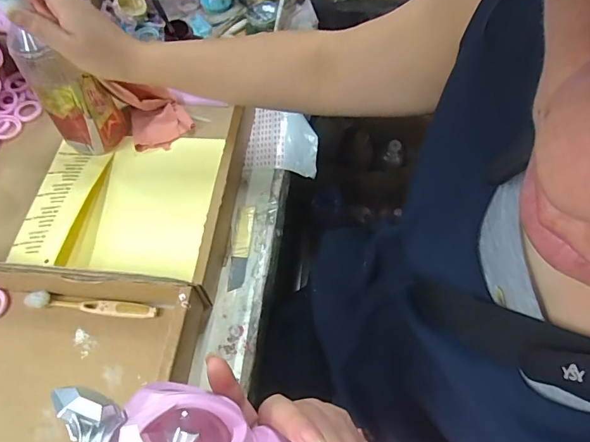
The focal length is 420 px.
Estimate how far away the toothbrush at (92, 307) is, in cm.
43.5
